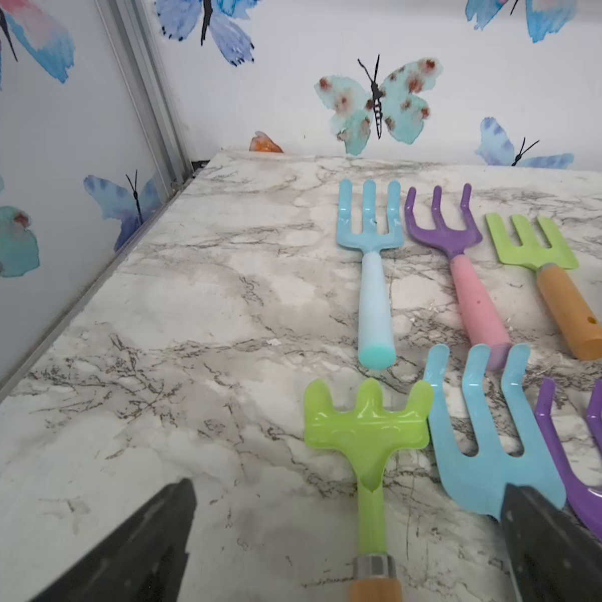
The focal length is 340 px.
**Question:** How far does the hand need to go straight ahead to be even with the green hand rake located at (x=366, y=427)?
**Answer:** 80 millimetres

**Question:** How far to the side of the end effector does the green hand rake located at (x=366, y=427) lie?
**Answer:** Right by 12 millimetres

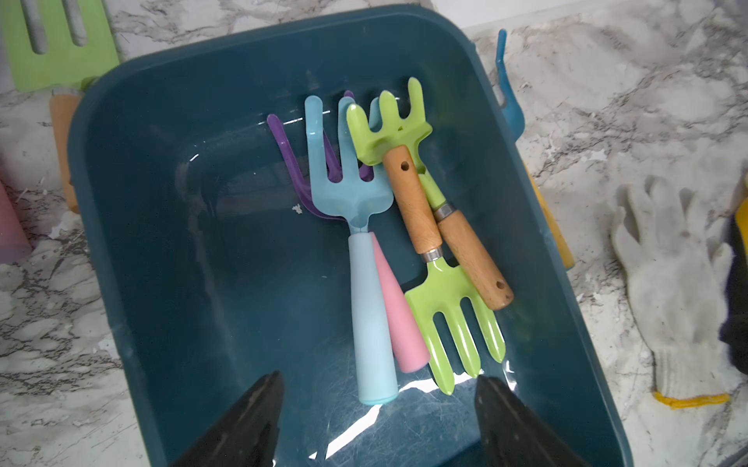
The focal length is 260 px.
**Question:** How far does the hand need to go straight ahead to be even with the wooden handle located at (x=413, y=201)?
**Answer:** 128 millimetres

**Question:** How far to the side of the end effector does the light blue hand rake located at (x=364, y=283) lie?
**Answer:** Left by 9 millimetres

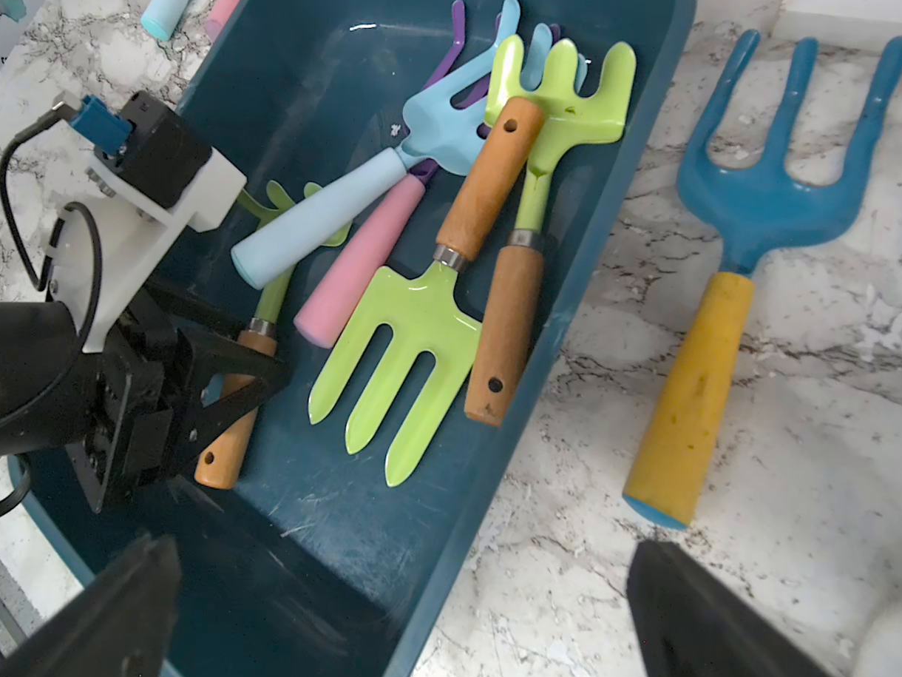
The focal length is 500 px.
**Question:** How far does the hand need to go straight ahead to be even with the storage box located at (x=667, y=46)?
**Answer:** 155 millimetres

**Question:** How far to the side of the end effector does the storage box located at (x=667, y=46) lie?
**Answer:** Right by 109 millimetres

